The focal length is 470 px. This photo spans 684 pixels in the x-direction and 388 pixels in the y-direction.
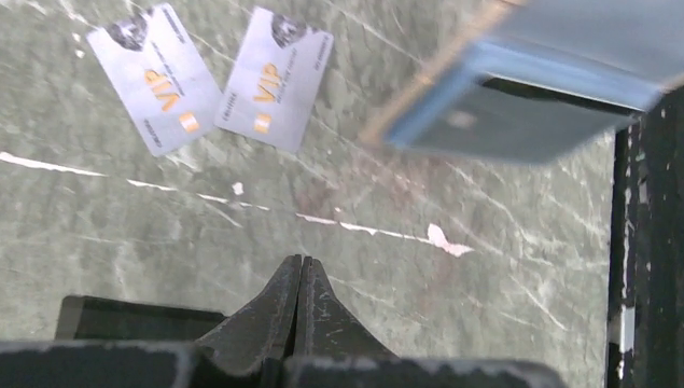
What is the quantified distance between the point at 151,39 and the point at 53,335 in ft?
0.58

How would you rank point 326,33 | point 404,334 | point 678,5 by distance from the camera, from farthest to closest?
point 326,33
point 404,334
point 678,5

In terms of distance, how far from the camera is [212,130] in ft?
0.91

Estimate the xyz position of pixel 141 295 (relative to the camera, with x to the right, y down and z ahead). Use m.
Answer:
(-0.110, 0.056, 0.249)

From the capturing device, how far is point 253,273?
266mm

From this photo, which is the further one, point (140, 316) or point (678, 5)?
point (140, 316)

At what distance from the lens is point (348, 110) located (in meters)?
0.30

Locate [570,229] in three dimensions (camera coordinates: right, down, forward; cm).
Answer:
(15.5, 2.4, 32.1)

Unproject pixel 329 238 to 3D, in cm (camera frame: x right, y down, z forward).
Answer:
(-0.8, 2.7, 28.1)

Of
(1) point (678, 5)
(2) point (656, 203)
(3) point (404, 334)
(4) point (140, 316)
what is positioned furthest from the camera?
(2) point (656, 203)

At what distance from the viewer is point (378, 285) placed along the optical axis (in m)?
0.28

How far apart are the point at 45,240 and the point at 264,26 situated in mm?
181

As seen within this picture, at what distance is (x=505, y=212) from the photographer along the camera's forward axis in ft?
1.02

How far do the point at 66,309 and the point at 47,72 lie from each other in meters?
0.14

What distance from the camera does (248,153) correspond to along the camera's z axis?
0.28 meters

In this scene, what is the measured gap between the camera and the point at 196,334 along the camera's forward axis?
249mm

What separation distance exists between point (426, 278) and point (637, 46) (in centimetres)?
16.7

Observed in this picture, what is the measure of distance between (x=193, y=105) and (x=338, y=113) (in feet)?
0.29

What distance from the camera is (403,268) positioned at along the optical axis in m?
0.29

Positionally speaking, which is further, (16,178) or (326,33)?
(326,33)

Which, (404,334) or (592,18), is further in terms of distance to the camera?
(404,334)

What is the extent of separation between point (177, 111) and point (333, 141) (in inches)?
3.78

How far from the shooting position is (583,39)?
0.17 metres
